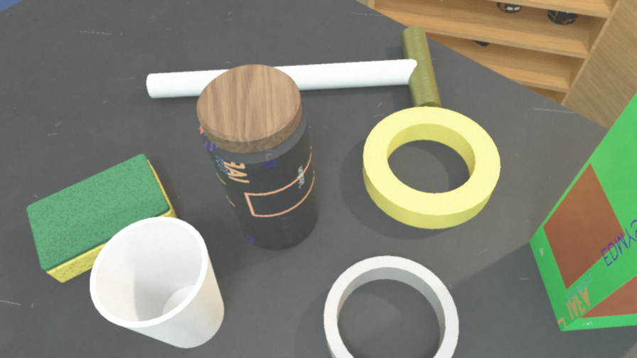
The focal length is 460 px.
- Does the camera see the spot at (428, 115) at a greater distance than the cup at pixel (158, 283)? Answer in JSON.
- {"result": true}
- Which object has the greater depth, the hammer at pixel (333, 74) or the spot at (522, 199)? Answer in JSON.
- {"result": "hammer at pixel (333, 74)"}
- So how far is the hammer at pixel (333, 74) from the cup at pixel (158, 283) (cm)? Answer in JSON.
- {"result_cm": 25.6}
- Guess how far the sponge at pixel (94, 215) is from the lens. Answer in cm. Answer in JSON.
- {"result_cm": 37.9}
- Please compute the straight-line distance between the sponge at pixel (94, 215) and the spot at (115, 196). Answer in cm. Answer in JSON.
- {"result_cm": 2.2}
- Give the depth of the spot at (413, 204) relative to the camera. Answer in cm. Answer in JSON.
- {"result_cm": 37.3}
